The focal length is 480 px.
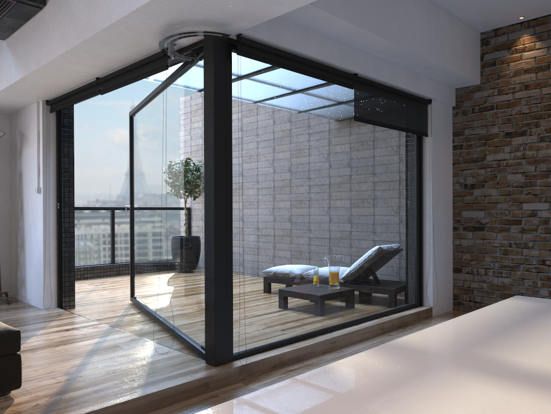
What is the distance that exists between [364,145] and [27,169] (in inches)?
137

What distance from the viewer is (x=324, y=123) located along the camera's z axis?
3738 mm

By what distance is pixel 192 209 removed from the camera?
3.36 meters

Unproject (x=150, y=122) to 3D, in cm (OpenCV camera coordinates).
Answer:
(-115, -85, 442)

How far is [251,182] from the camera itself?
3.20 m

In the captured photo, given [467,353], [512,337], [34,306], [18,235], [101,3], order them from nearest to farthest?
[467,353] → [512,337] → [101,3] → [34,306] → [18,235]

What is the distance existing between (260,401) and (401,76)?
407cm

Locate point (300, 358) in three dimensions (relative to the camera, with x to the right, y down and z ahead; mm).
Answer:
(176, 1008, 3349)

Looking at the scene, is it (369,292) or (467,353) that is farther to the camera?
(369,292)

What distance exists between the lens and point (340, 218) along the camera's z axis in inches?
153

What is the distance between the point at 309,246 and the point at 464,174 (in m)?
2.27

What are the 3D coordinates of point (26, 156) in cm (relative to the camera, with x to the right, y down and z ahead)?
(-262, -60, 501)

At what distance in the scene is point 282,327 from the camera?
3408 mm

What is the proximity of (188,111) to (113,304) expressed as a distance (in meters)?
2.61

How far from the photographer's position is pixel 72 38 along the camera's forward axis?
3.18 meters

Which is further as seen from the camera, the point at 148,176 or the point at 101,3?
the point at 148,176

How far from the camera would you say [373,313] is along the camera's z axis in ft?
13.9

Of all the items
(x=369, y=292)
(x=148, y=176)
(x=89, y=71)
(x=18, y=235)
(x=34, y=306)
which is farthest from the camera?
(x=18, y=235)

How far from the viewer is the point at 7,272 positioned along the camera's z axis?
536cm

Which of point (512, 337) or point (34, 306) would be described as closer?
point (512, 337)

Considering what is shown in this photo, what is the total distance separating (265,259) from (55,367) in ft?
4.84

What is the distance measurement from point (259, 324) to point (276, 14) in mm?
1954

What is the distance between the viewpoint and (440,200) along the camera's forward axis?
485 cm
